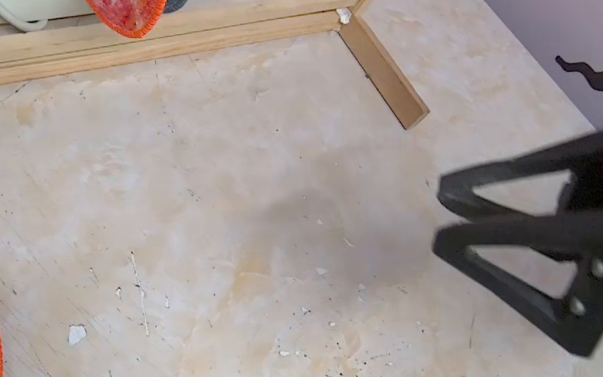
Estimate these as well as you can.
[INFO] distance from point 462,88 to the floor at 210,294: 0.421 meters
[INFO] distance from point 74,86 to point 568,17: 0.678 meters
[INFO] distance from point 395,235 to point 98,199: 0.263 meters
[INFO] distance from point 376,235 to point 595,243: 0.223 meters
